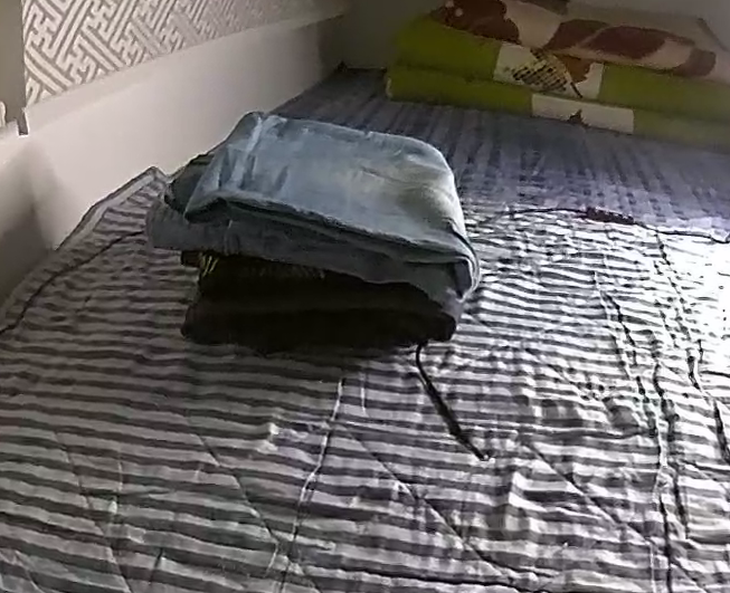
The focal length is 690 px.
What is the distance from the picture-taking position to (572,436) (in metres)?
0.521

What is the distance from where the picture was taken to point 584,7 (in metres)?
1.675

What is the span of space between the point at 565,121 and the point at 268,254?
3.701 ft

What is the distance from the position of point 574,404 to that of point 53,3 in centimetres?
69.7

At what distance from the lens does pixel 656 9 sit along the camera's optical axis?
1.699 metres

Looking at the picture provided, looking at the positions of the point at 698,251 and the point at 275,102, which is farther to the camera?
the point at 275,102

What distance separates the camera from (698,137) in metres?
1.439

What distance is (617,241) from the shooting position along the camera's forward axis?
0.881 metres

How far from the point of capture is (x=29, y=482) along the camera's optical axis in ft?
1.561

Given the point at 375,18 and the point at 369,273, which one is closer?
the point at 369,273

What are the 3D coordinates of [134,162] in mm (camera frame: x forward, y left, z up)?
(1021, 357, 220)

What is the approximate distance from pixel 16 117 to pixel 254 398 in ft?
1.359

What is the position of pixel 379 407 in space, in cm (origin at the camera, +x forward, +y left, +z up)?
(55.5, -1.2, -9.0)

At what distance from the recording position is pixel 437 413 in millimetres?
548

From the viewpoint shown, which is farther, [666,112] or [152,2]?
[666,112]

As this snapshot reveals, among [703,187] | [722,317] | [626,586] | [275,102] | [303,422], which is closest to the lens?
[626,586]

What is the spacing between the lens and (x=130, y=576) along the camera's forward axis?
40.0 centimetres

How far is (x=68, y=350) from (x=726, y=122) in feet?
4.730

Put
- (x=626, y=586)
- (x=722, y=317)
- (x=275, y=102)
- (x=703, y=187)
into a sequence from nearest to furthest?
(x=626, y=586)
(x=722, y=317)
(x=703, y=187)
(x=275, y=102)

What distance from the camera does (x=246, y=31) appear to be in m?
1.266

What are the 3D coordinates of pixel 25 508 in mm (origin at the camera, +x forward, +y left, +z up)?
(451, 258, -146)

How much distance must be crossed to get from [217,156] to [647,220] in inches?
25.25

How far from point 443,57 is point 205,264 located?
1.139 meters
